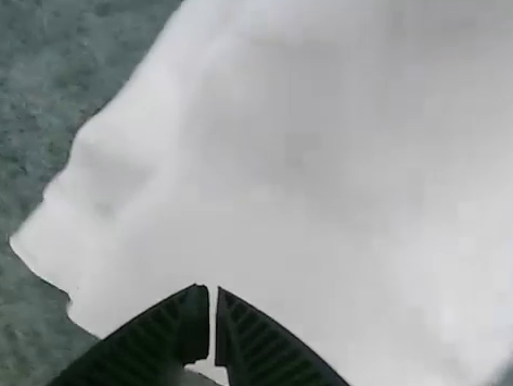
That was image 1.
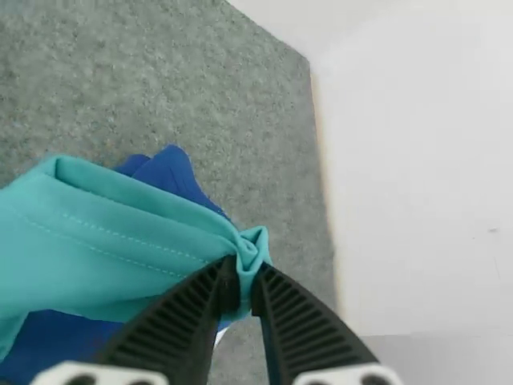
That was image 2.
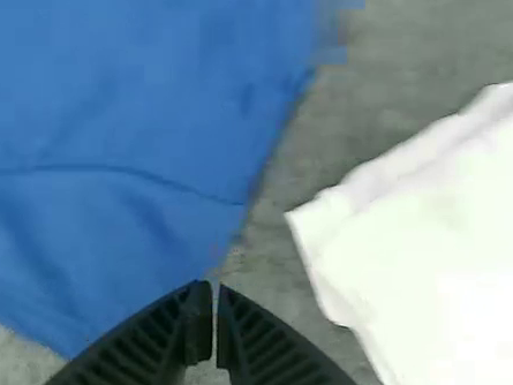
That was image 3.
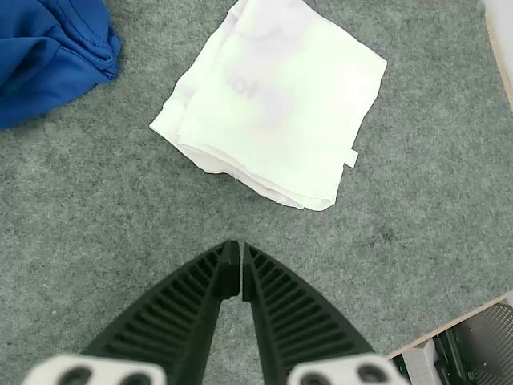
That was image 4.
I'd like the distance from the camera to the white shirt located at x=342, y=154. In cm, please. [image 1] roughly 14.7 cm
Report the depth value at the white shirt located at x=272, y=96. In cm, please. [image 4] roughly 29.5 cm
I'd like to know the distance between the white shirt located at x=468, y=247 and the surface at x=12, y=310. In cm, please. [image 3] roughly 22.0 cm
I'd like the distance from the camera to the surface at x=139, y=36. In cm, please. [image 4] roughly 28.9 cm
